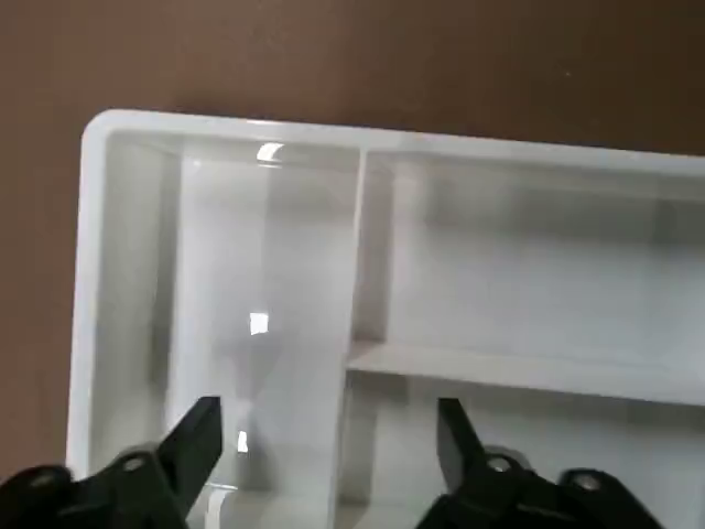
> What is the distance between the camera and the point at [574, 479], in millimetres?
94 mm
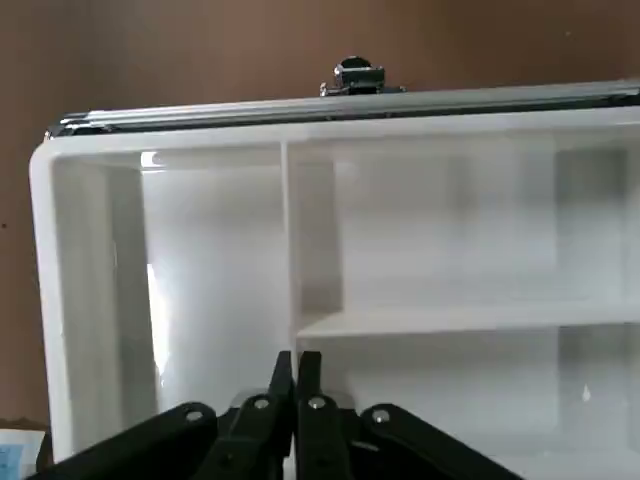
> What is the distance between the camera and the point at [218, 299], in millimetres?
170 mm
